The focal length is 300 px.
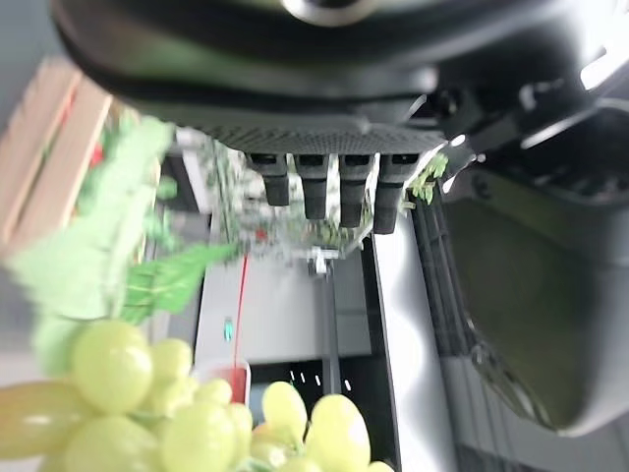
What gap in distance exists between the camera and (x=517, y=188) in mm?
63

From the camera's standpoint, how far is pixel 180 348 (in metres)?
0.131

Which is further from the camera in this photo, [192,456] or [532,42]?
[192,456]

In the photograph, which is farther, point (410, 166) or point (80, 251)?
point (80, 251)

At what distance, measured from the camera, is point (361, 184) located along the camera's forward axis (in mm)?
159

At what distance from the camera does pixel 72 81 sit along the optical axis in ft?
1.852

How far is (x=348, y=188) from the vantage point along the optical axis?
0.161 metres

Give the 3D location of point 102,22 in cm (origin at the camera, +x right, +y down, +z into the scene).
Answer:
(-3.7, -3.6, 4.8)

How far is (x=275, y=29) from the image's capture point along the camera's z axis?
0.048 metres

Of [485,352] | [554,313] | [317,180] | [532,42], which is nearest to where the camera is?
[532,42]

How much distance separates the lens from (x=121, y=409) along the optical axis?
10.2cm

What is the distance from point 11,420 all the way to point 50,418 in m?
0.011

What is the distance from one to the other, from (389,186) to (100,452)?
0.158 meters

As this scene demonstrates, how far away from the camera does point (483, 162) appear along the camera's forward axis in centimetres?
6.9

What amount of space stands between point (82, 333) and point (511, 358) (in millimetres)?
166

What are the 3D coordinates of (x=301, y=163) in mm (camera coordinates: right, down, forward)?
(-13, -37, 134)

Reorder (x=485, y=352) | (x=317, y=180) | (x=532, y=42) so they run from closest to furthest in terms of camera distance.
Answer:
(x=532, y=42) < (x=485, y=352) < (x=317, y=180)

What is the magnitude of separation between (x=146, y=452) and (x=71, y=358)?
0.059m

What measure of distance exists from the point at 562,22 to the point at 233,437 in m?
0.130

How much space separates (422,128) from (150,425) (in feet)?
0.406

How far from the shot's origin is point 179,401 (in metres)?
0.112

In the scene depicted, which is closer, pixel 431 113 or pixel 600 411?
pixel 431 113

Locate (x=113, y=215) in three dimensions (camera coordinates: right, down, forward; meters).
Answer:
(-0.174, -0.024, 0.240)
